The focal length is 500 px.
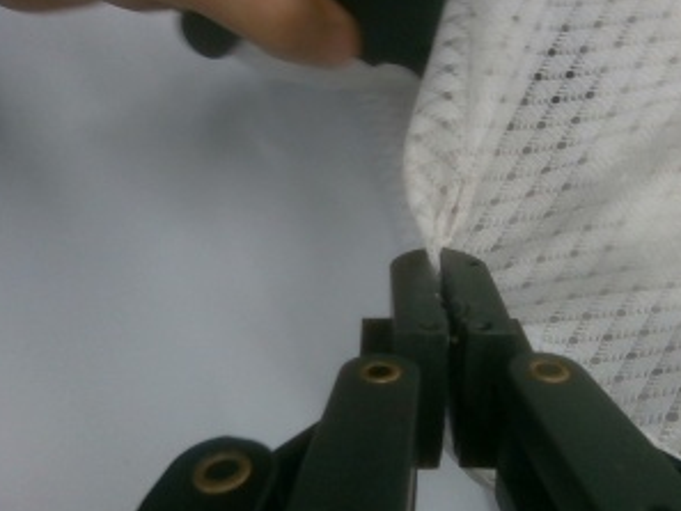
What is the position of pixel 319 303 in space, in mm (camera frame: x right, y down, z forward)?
(-8, 20, 205)

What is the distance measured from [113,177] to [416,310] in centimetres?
18.1

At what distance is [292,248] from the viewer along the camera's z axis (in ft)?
0.696

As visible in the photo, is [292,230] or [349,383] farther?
[292,230]

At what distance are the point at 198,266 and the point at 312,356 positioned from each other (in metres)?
0.060

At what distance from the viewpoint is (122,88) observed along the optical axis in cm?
23.7

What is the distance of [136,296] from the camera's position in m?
0.206

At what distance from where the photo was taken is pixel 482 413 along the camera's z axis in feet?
0.249

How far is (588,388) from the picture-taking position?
64mm

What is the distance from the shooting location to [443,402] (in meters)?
0.077

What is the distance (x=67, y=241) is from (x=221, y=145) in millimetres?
74

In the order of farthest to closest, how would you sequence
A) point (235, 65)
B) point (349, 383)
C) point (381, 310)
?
1. point (235, 65)
2. point (381, 310)
3. point (349, 383)

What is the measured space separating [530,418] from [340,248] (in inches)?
6.12

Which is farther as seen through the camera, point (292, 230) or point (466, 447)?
point (292, 230)

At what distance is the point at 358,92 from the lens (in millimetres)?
238

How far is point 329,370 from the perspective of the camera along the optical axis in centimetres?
19.6

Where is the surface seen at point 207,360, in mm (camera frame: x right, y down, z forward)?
(-51, 41, 197)
